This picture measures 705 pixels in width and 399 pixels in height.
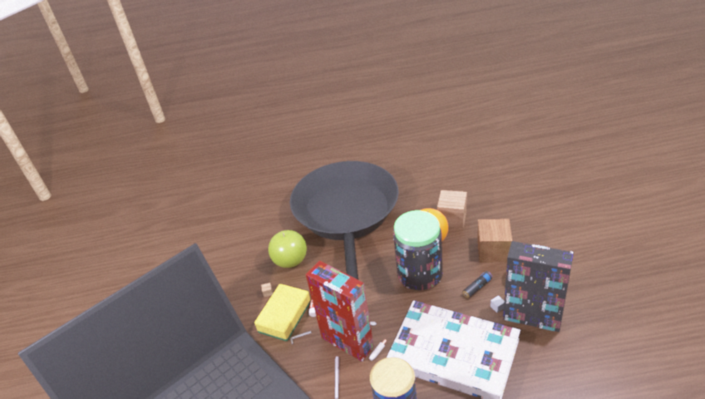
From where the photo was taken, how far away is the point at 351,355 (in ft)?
3.466

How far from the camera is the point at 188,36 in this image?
2137 millimetres

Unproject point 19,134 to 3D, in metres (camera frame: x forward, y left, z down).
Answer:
(1.764, 0.976, -0.191)

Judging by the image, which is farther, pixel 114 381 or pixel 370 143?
pixel 370 143

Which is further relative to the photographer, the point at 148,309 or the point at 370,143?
the point at 370,143

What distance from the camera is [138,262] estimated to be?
1.299 meters

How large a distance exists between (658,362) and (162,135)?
1.310 meters

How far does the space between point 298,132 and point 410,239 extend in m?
0.640

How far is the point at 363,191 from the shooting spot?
1381mm

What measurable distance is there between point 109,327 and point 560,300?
29.15 inches

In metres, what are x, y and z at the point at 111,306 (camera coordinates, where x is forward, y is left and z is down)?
(0.981, 0.392, 0.174)

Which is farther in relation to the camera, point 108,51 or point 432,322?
point 108,51

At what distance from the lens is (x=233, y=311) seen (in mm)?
1094

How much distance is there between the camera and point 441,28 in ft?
6.399

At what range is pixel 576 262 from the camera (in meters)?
1.156

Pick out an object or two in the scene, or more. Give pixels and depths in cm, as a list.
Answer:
- sponge (283, 312): 110.8 cm
- box (341, 309): 97.4 cm
- book (456, 350): 101.2 cm
- pan (345, 203): 135.8 cm

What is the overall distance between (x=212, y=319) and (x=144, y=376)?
144mm

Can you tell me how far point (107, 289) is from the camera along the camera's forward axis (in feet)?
4.096
